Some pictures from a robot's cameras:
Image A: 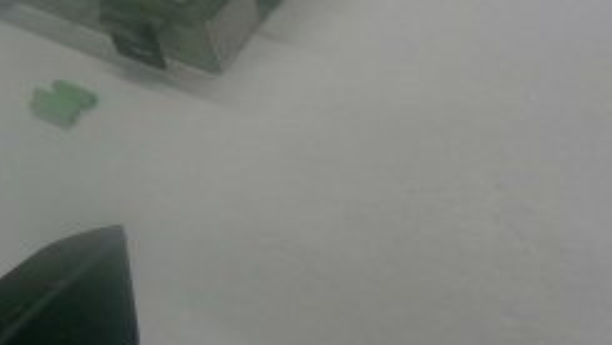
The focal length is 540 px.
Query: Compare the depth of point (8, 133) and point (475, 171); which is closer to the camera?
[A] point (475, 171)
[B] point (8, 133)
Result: [A]
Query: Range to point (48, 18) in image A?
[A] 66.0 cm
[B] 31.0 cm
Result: [B]
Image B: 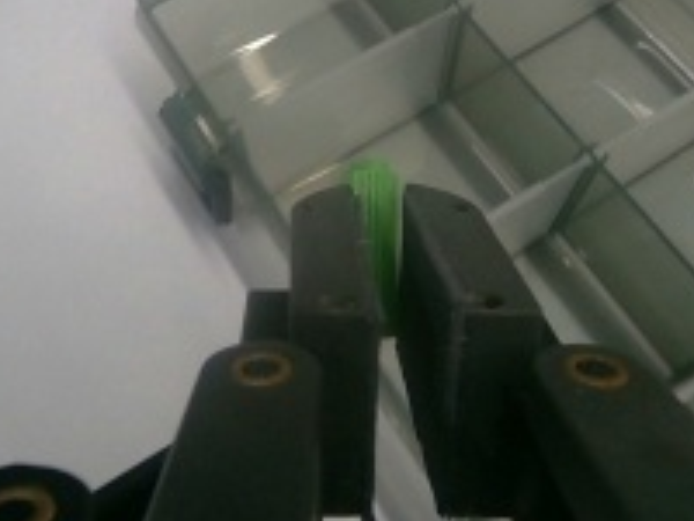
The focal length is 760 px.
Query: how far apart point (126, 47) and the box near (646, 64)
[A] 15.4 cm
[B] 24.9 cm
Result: [A]
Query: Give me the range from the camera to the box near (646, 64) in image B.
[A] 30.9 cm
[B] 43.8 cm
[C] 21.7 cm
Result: [C]
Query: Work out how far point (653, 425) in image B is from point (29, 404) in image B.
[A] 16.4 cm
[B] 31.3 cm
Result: [A]
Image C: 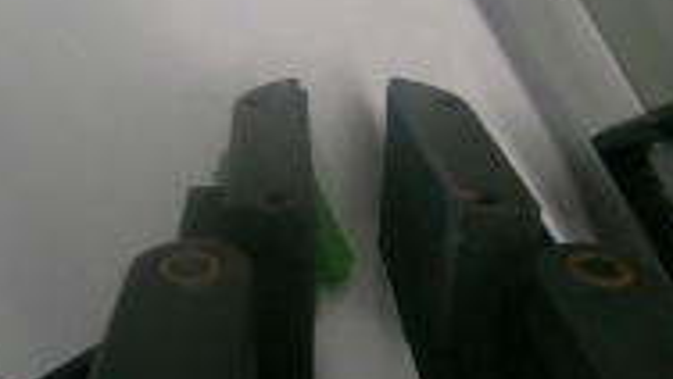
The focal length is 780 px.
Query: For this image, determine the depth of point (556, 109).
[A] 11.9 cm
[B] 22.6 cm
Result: [A]
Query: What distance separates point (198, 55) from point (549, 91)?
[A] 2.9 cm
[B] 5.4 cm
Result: [B]
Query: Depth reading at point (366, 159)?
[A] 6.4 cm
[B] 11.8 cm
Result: [B]
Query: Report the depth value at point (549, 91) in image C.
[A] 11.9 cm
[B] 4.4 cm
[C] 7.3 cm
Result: [A]
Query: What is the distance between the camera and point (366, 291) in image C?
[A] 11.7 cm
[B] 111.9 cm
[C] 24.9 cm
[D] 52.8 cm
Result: [A]
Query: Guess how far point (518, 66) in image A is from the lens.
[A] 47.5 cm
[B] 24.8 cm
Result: [B]
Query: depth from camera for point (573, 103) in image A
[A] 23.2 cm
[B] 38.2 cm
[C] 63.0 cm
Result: [A]
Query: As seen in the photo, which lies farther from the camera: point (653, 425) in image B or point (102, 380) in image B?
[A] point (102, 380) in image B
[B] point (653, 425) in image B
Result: [A]
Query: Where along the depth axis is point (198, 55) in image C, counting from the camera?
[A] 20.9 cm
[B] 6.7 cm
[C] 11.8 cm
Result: [C]
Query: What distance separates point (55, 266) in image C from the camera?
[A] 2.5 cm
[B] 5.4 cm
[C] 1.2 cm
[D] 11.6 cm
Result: [D]
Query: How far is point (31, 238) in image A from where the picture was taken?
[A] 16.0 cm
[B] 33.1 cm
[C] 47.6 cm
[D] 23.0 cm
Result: [D]
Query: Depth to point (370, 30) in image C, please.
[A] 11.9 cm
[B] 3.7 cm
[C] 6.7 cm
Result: [A]
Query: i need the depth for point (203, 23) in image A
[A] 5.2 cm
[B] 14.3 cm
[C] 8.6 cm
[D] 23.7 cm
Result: [D]
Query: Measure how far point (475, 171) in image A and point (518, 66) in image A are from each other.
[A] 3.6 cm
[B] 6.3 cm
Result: [B]
